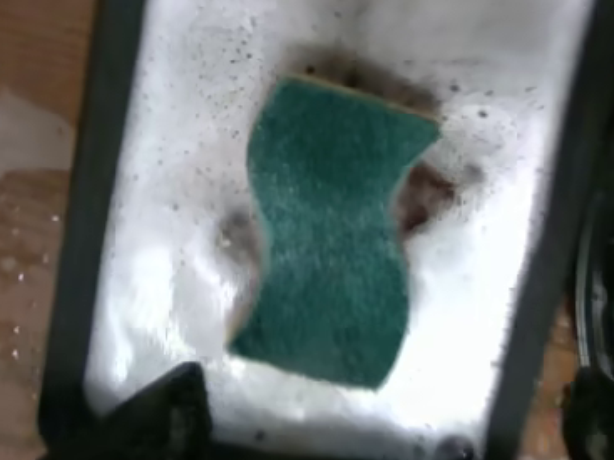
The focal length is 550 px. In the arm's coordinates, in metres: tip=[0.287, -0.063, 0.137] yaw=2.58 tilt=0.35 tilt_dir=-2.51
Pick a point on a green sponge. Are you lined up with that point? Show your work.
Green sponge: pixel (333, 226)
Going straight down, the gripper lands at: (343, 247)
Offset right in the picture ≈ -0.004 m
Offset up in the picture ≈ 0.008 m
Picture right, in the arm's axes = (cos(yaw), sin(yaw)) = (cos(2.58), sin(2.58)) = (-0.846, 0.533)
Picture up, in the arm's axes = (-sin(yaw), cos(yaw)) = (-0.533, -0.846)
Move = offset right · picture right + offset up · picture up = -0.004 · (-0.846, 0.533) + 0.008 · (-0.533, -0.846) = (-0.001, -0.009) m
New position = tip + move = (0.287, -0.063) + (-0.001, -0.009) = (0.286, -0.072) m
Distance to move = √((-0.001)² + (-0.009)²) = 0.009 m
Lined up (within 0.02 m)? 0.009 < 0.02, so yes
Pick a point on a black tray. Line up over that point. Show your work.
Black tray: pixel (564, 151)
Going straight down, the gripper lands at: (343, 247)
Offset right in the picture ≈ 0.097 m
Offset up in the picture ≈ 0.037 m
Picture right, in the arm's axes = (cos(yaw), sin(yaw)) = (cos(2.58), sin(2.58)) = (-0.846, 0.533)
Picture up, in the arm's axes = (-sin(yaw), cos(yaw)) = (-0.533, -0.846)
Move = offset right · picture right + offset up · picture up = 0.097 · (-0.846, 0.533) + 0.037 · (-0.533, -0.846) = (-0.102, 0.020) m
New position = tip + move = (0.287, -0.063) + (-0.102, 0.020) = (0.185, -0.043) m
Distance to move = √((-0.102)² + 0.020²) = 0.104 m
Lined up already (within 0.02 m)? 0.104 ≥ 0.02, so no
